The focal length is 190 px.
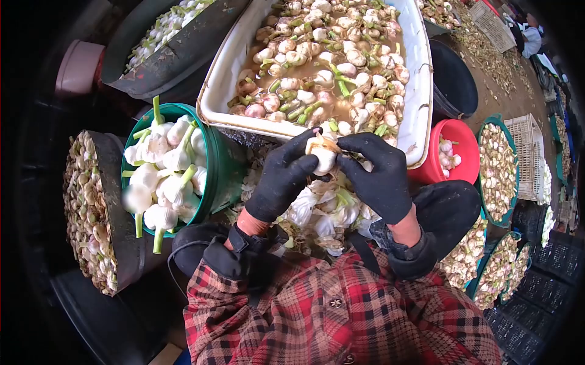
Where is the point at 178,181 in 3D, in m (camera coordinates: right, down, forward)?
(-0.235, -0.012, 0.288)

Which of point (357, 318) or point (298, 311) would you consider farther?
point (298, 311)

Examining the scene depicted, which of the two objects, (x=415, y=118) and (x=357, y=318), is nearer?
(x=357, y=318)

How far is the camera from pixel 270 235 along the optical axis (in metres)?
0.303

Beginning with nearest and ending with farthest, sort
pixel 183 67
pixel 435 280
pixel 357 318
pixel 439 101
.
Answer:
pixel 357 318 < pixel 435 280 < pixel 183 67 < pixel 439 101

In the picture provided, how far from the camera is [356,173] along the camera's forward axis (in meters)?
0.225

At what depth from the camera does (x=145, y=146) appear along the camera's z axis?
255mm

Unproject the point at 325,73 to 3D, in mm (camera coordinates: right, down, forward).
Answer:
(51, -292, 411)

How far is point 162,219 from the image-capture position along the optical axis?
0.284 metres

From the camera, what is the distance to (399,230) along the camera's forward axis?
22.6cm

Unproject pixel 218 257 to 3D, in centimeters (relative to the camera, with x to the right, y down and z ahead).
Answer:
(-12.7, 10.1, 23.8)

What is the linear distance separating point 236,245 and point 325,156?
171 millimetres

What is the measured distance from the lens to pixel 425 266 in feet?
0.753

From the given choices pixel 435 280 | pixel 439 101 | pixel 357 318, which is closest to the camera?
pixel 357 318

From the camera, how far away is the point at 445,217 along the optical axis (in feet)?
0.967

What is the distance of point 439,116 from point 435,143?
11.5 centimetres

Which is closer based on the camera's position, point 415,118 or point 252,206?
point 252,206

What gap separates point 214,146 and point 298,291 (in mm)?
304

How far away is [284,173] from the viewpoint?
0.725 ft

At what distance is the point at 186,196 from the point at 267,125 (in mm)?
212

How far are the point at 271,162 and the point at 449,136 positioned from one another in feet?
2.358

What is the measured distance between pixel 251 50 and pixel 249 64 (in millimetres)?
54

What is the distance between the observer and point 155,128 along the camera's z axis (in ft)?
0.964
